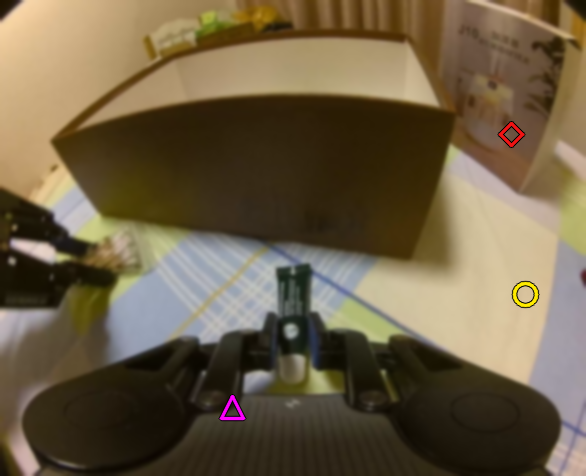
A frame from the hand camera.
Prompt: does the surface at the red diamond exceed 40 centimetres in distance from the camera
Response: no

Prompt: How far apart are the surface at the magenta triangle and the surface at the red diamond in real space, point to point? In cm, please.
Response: 30.8

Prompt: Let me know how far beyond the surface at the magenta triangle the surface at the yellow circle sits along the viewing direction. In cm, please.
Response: 9.9

